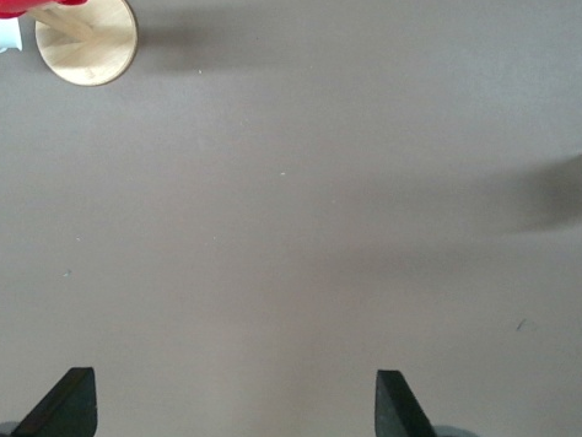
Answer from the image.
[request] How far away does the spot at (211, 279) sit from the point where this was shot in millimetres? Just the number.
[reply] 645
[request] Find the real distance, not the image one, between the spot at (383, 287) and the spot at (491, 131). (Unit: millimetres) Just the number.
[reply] 245
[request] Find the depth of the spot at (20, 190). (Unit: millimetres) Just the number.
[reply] 615
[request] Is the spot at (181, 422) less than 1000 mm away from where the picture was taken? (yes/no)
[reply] Yes
